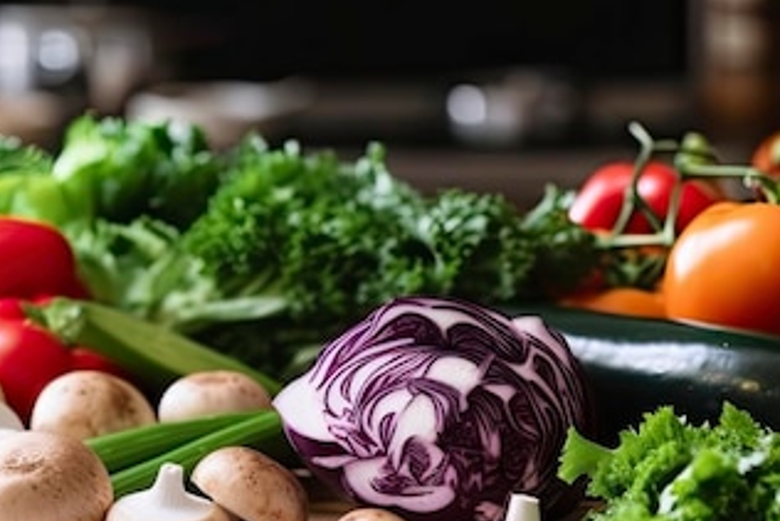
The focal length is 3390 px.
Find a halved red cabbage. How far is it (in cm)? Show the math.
Location: (440, 413)
Endpoints: (277, 411), (591, 416)
Size in the image = sqrt((591 - 277)^2 + (416 - 411)^2) = 314 px
True size ≈ 12.0 cm
Distance = focal length * true size / size in the image = 3390 * 12.0 / 314 = 129.6 cm
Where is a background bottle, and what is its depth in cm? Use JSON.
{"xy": [746, 8], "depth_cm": 300.5}
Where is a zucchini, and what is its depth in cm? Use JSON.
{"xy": [719, 379], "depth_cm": 137.1}
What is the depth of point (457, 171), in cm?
273.4
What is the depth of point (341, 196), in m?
1.55
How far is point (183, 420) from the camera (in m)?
1.35
